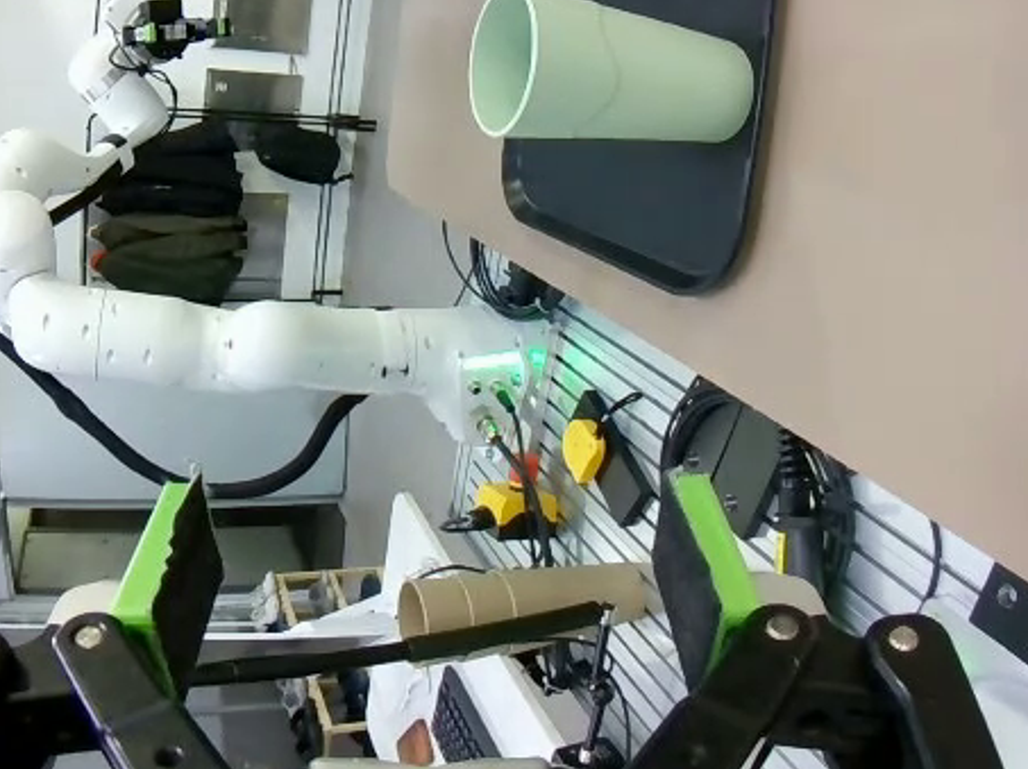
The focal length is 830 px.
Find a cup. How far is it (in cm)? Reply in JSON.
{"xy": [563, 69], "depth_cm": 41.5}
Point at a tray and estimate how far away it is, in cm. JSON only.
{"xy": [654, 207], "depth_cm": 57.3}
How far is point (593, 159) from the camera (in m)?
0.652
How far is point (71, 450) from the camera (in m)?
4.035
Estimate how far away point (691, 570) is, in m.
0.113
